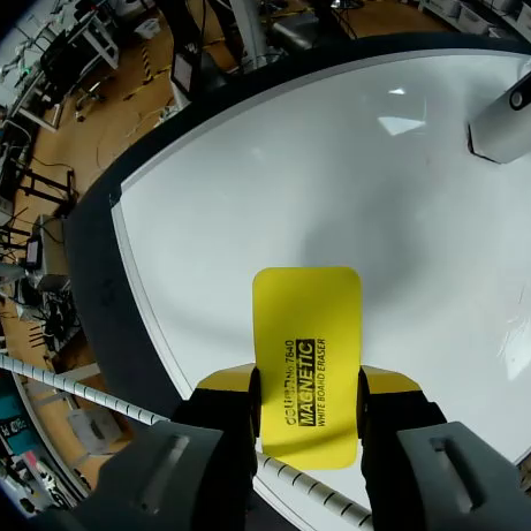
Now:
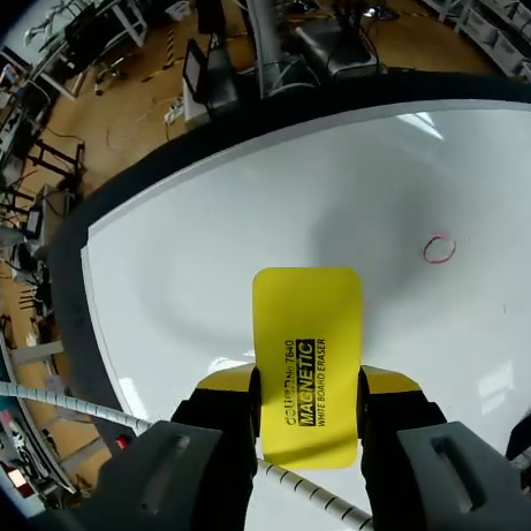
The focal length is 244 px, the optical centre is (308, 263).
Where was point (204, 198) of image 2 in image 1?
[269, 119]
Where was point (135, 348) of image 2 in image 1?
[194, 292]
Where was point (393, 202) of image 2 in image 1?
[434, 112]
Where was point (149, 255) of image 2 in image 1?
[209, 180]
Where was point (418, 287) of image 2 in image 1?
[474, 173]
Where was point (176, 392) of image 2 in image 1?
hidden
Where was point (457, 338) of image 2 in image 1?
[515, 217]
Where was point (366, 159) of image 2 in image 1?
[403, 85]
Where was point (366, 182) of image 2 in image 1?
[410, 99]
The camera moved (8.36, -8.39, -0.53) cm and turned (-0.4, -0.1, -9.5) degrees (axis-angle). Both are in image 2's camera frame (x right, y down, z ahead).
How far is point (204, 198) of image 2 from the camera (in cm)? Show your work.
In image 1: (269, 119)
Lens distortion: too large to triangulate
Estimated depth: about 20.8 cm
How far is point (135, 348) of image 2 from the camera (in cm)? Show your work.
In image 1: (194, 292)
Lens distortion: too large to triangulate
Estimated depth: about 20.0 cm
